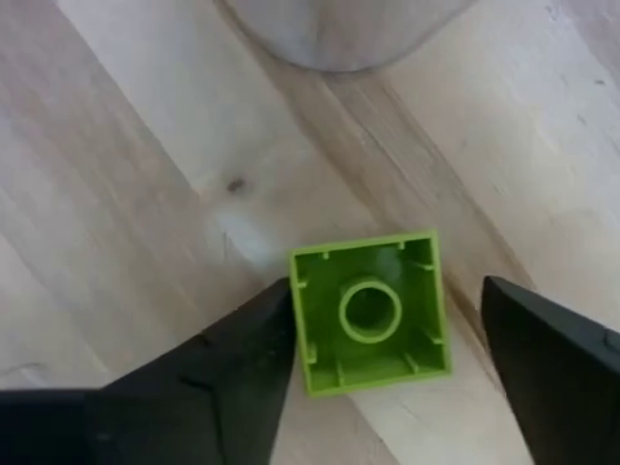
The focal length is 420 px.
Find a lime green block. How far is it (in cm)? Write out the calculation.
Pixel: (366, 283)
Edges: (361, 241), (380, 385)
Size in the image = sqrt((380 - 361)^2 + (385 - 241)^2) = 145 px
Actual size ≈ 3.5 cm
Distance from the camera = focal length * actual size / size in the image = 420 * 3.5 / 145 = 10.1 cm
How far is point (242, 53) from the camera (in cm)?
10.4
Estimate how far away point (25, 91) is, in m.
0.10
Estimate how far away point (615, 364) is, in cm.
6.2
